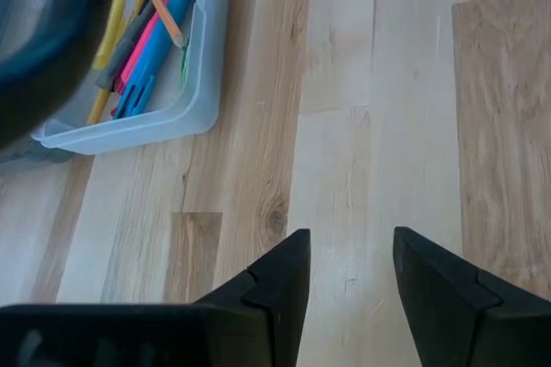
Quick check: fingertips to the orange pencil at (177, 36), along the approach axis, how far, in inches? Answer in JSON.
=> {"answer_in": 6.2}
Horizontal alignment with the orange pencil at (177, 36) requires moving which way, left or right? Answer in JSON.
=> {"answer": "left"}
